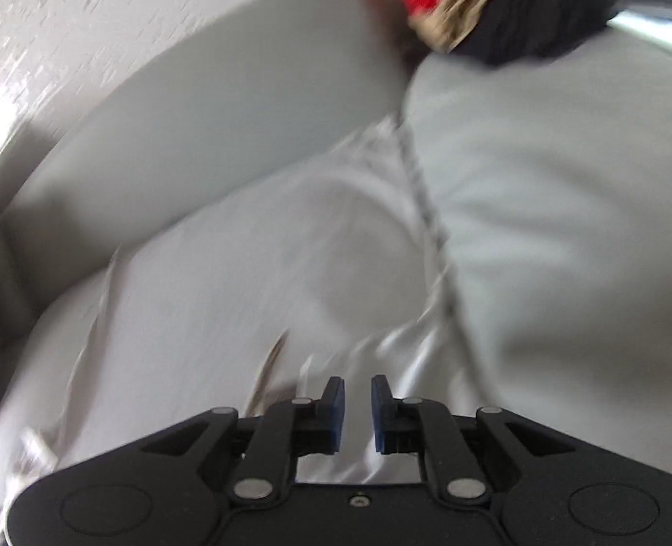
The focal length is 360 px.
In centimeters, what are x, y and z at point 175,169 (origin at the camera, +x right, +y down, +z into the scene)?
(-23.2, -15.1, 47.2)

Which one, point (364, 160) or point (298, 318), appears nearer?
point (298, 318)

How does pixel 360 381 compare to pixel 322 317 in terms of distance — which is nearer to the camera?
pixel 360 381

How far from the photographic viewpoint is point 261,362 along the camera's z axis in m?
0.236

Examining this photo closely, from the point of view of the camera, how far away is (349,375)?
0.198 metres

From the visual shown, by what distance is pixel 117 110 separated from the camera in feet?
1.492

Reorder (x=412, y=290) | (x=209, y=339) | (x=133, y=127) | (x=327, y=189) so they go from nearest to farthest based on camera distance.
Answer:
(x=412, y=290), (x=209, y=339), (x=327, y=189), (x=133, y=127)

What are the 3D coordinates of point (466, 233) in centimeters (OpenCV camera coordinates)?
(8.4, -2.6, 22.2)

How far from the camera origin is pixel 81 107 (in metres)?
0.544

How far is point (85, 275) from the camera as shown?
0.581 metres

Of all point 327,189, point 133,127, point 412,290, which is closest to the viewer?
point 412,290

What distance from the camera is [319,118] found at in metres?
0.417

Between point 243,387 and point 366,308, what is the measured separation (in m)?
0.098

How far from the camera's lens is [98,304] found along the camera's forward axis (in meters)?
0.446

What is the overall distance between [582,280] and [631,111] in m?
0.116

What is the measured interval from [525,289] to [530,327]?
0.020 meters

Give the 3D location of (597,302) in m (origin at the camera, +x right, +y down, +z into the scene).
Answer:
(0.110, 0.011, 0.124)

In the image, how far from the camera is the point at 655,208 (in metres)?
0.112

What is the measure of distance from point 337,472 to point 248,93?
1.428 ft

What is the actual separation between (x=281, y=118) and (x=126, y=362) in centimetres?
33.5

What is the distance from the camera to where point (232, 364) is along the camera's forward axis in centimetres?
24.7

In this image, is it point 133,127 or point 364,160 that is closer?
point 364,160

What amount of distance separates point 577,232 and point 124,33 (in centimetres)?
71.2
